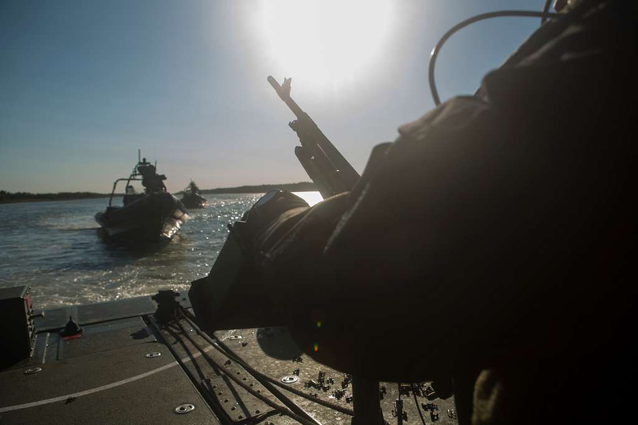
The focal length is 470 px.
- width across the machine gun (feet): 0.5
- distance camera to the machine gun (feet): 6.2
